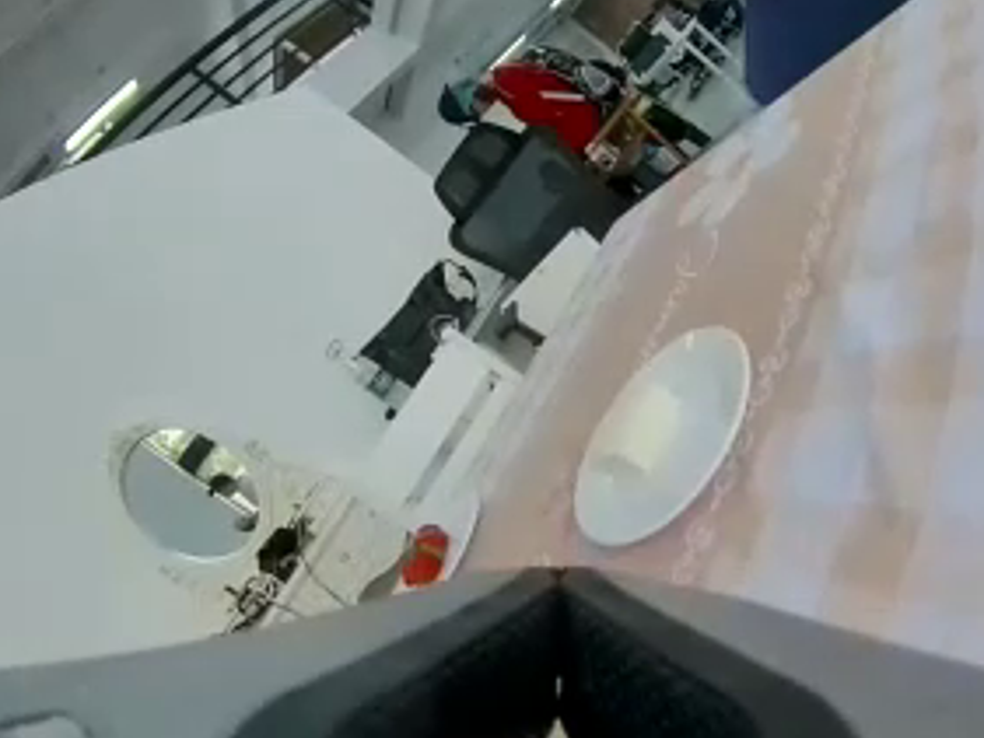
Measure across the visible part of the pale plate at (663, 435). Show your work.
Actual span ≈ 14.7 cm
Edge pixels: (590, 536), (737, 340)
Span in the image = √((737 - 590)² + (536 - 340)²) = 245 px
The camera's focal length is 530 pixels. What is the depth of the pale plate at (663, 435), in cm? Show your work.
Distance from the camera = focal length · actual span / span in the image = 530 · 14.7 / 245 = 31.8 cm
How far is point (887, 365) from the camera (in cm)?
19.7
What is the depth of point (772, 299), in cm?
30.7
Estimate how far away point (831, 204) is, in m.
0.312
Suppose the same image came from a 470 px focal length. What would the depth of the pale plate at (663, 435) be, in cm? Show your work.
Distance from the camera = focal length · actual span / span in the image = 470 · 14.7 / 245 = 28.2 cm
